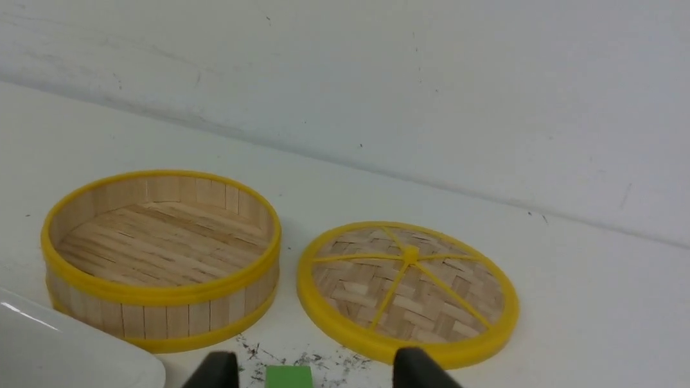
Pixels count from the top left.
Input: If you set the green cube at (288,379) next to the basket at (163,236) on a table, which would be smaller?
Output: The green cube.
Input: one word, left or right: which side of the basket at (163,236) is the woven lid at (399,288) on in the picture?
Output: Right.
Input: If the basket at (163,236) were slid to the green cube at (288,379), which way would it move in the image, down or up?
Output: Down.
